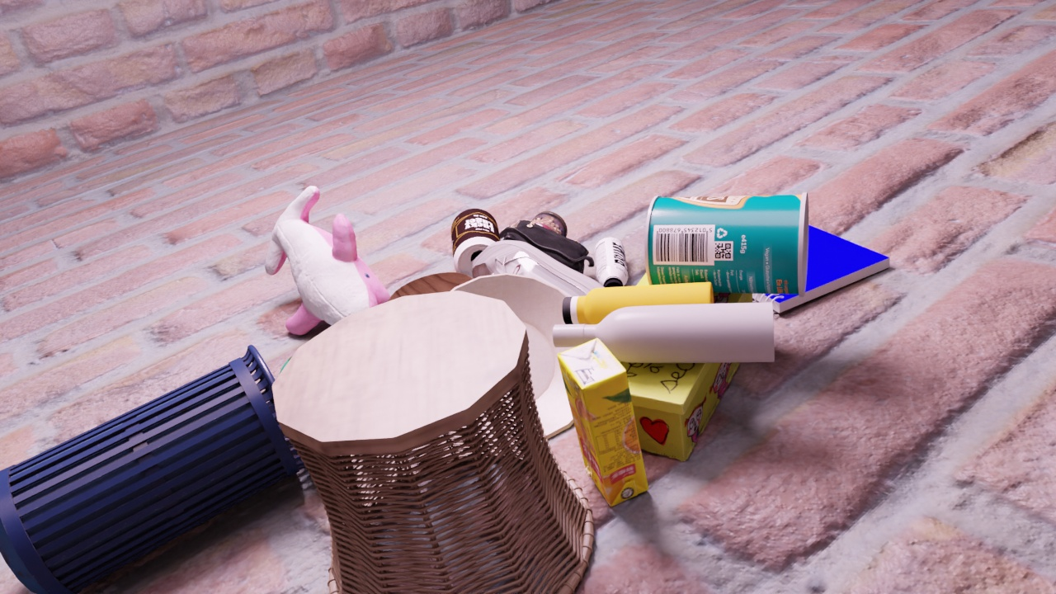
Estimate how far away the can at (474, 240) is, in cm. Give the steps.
Edges: (472, 208), (472, 277)
True size ≈ 9.9 cm
Apparent size = 277 - 208 = 69 px
Focal length ≈ 760 px
Depth = focal length * true size / apparent size = 760 * 9.9 / 69 = 109.0 cm
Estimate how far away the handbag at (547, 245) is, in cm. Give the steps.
Edges: (504, 229), (592, 265)
True size ≈ 12.4 cm
Apparent size = sqrt((592 - 504)^2 + (265 - 229)^2) = 95 px
Depth = focal length * true size / apparent size = 760 * 12.4 / 95 = 99.2 cm
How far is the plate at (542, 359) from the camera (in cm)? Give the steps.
Edges: (475, 278), (572, 426)
True size ≈ 18.4 cm
Apparent size = sqrt((572 - 475)^2 + (426 - 278)^2) = 177 px
Depth = focal length * true size / apparent size = 760 * 18.4 / 177 = 79.0 cm
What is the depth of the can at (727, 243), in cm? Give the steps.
Edges: (647, 243), (807, 243)
True size ≈ 15.8 cm
Apparent size = 807 - 647 = 160 px
Depth = focal length * true size / apparent size = 760 * 15.8 / 160 = 75.0 cm
